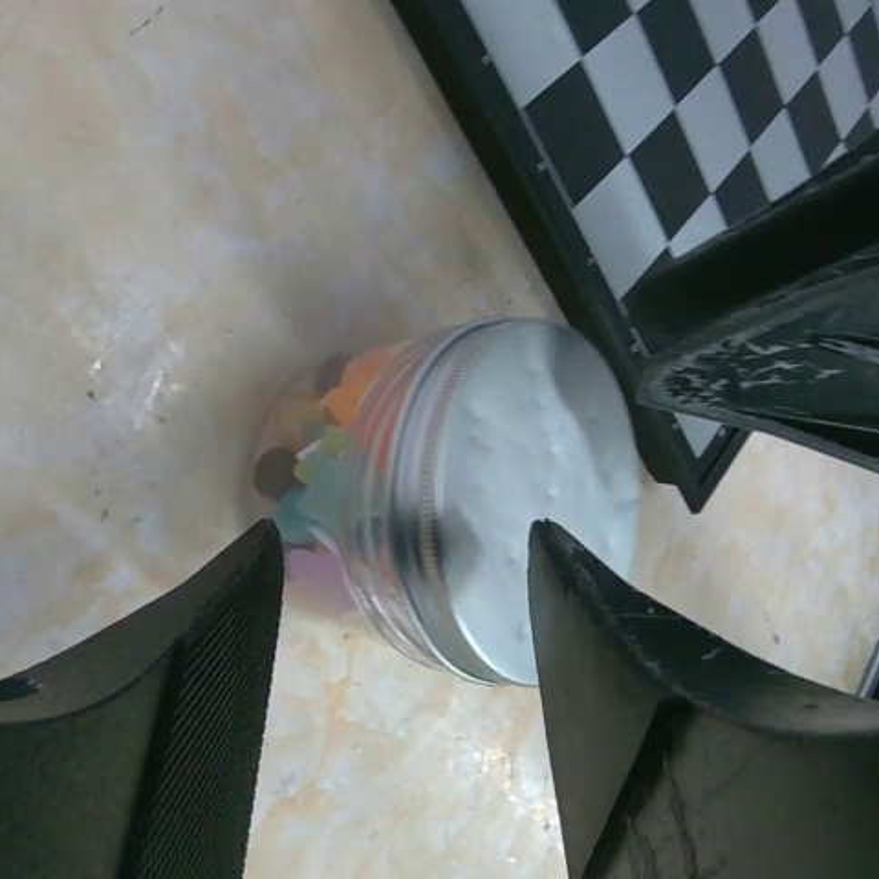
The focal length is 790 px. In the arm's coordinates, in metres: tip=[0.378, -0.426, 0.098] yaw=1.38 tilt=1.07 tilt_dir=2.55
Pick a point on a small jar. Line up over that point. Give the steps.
Small jar: pixel (444, 438)
Where the gripper would land: (376, 539)
Offset right in the picture ≈ 0.011 m
Offset up in the picture ≈ 0.021 m
Picture right, in the arm's axes = (cos(yaw), sin(yaw)) = (cos(1.38), sin(1.38)) = (0.190, 0.982)
Picture up, in the arm's axes = (-sin(yaw), cos(yaw)) = (-0.982, 0.190)
Move = offset right × picture right + offset up × picture up = 0.011 × (0.190, 0.982) + 0.021 × (-0.982, 0.190) = (-0.019, 0.015) m
New position = tip + move = (0.378, -0.426) + (-0.019, 0.015) = (0.359, -0.411) m
Length of the move = √((-0.019)² + 0.015²) = 0.024 m
Lined up to begin with (within 0.02 m)? 0.024 ≥ 0.02, so no
